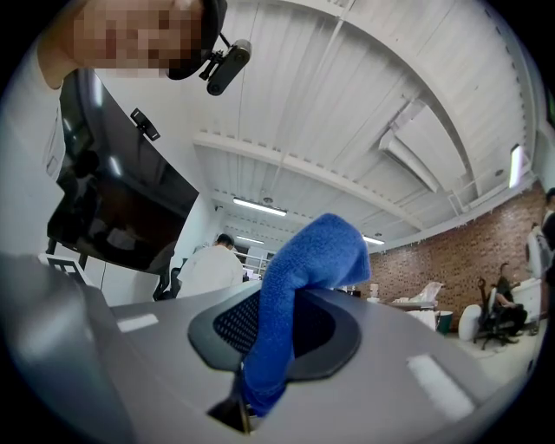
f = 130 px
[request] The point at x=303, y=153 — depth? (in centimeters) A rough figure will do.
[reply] approx. 178 centimeters
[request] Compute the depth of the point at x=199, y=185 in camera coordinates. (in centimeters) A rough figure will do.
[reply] approx. 236 centimeters
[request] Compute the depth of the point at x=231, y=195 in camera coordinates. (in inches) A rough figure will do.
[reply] approx. 127 inches
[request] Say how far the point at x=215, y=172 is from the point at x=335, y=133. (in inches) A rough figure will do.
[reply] approx. 91 inches
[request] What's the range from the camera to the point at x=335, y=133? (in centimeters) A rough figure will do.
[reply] approx. 141 centimeters
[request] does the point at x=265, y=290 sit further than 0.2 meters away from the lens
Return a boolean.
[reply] false
